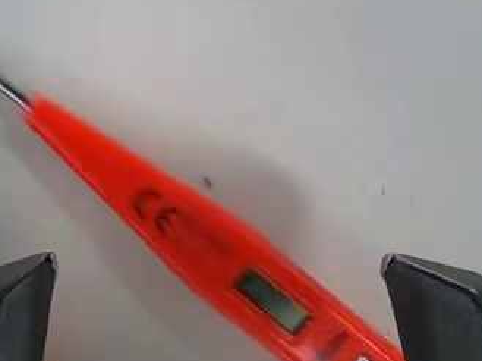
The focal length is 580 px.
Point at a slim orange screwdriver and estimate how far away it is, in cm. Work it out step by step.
Pixel: (221, 283)
Edges: (173, 270), (222, 208)
Span in pixels = √((222 − 173)² + (270 − 208)²) = 79 px
True span ≈ 1.5 cm
Distance from the camera = focal length × true span ÷ span in pixels = 580 × 1.5 ÷ 79 = 11.0 cm
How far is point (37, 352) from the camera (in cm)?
9.9
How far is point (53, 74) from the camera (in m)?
0.107
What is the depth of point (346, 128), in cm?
11.7
